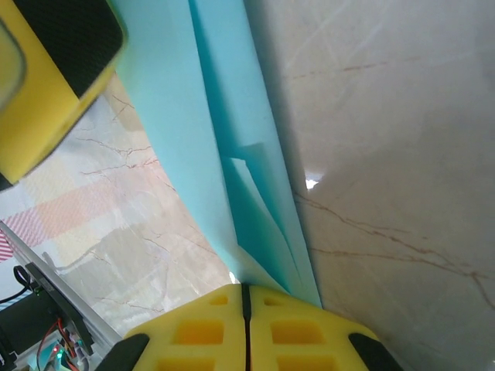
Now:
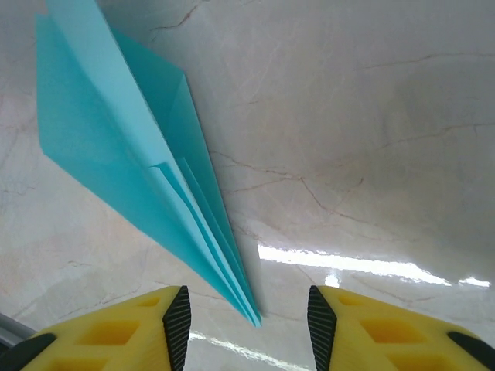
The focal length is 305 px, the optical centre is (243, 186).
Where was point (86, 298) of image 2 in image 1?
[113, 293]
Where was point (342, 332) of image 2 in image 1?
on the gripper
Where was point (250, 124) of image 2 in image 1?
[343, 123]
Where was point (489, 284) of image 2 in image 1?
out of view
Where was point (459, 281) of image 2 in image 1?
out of view
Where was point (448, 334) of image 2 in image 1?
on the gripper
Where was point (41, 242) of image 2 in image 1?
[62, 223]
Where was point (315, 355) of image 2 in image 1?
on the gripper
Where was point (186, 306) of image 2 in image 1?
on the gripper
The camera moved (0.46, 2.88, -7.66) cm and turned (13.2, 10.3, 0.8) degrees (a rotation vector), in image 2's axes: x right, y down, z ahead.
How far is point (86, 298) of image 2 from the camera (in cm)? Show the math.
Same point in image 1: (113, 293)
Lens distortion: small
With the camera's turn undone = (113, 293) rotated by (-13.2, -10.3, -0.8) degrees = (21, 402)
Disparity in y = 402 − 298 = 104 px
Pixels from centre = 402 − 186 = 216 px
Depth = (focal length × move down − pixels from centre × move ahead) / disparity = (305 × 2.88 − 216 × (-7.66)) / 104 = (878.4 − (-1654.56)) / 104 = 2532.96 / 104 = 24.4 cm
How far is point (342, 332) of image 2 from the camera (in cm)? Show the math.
Same point in image 1: it moves with the camera, so can't triangulate
Depth by eye ≈ 6.2 cm
